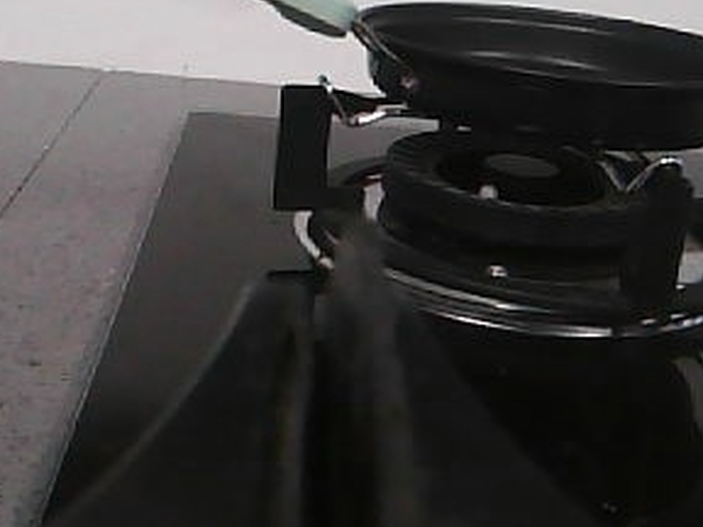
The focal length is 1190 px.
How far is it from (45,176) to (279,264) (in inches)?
5.54

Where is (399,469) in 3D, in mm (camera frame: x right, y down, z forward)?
(3, 14, 86)

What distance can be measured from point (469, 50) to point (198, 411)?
45.2 cm

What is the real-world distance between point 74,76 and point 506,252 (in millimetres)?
367

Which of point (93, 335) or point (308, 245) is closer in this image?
point (93, 335)

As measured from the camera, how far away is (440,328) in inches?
16.65

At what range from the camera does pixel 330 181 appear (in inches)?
18.39

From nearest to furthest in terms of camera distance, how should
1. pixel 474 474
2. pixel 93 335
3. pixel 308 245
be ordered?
pixel 474 474 → pixel 93 335 → pixel 308 245

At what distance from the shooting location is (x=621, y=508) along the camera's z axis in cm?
32.4

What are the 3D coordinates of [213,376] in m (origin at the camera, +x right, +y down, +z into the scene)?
(-0.011, 0.009, 0.101)

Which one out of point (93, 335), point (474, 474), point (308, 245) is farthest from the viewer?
point (308, 245)

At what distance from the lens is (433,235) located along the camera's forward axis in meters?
0.448

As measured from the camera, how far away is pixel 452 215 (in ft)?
1.439

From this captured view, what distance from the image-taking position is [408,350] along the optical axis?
105 millimetres

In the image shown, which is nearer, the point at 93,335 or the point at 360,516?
the point at 360,516

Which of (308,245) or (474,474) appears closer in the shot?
(474,474)

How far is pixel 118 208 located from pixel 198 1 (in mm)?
255

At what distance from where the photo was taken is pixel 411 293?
432 millimetres

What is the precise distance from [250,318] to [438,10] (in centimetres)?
43.1

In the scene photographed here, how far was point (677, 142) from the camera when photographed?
0.401m

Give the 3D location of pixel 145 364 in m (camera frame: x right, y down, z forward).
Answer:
(-0.063, 0.030, 0.372)

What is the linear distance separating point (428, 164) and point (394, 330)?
1.168 feet

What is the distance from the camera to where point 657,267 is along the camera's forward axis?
0.405 metres
